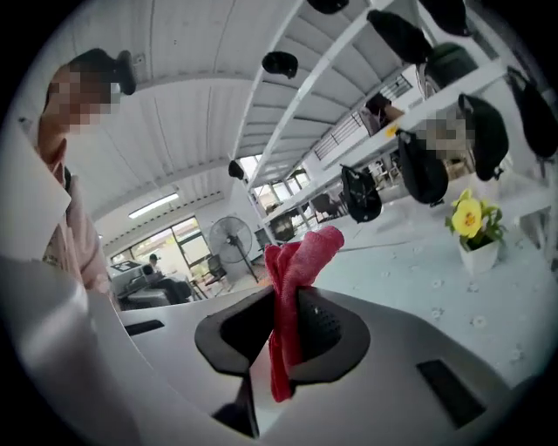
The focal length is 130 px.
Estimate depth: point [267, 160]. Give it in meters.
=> 1.042 m.
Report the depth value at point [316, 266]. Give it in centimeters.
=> 10.4 cm.
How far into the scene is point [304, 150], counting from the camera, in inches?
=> 49.4 in.
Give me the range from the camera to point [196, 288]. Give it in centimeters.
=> 264.5 cm.
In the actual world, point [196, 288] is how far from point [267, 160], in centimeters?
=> 333.2 cm.
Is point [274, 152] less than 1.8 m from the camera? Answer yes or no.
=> Yes.
